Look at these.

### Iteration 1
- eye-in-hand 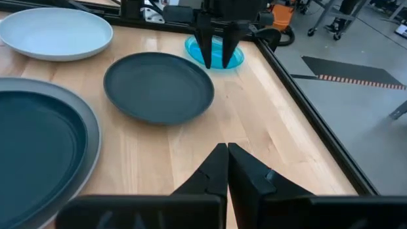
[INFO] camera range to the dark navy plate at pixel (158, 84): 41 cm

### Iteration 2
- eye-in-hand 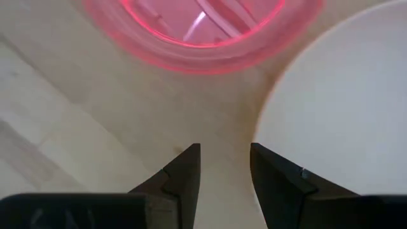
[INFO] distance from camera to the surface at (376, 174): 14 cm

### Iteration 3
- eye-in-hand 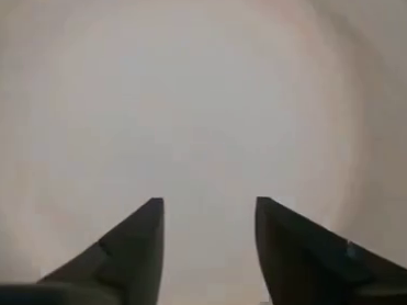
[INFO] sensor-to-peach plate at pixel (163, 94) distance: 19 cm
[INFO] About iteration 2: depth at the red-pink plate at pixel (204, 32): 13 cm
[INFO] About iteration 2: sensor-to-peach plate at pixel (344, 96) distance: 13 cm
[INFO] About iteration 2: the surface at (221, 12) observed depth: 13 cm
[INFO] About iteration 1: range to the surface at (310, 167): 36 cm
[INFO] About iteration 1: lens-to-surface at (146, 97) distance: 38 cm
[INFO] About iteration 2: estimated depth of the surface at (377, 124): 14 cm
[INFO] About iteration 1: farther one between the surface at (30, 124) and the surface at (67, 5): the surface at (67, 5)
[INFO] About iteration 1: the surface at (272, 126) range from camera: 41 cm
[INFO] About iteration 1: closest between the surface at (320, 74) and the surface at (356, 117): the surface at (356, 117)
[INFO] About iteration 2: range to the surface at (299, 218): 6 cm
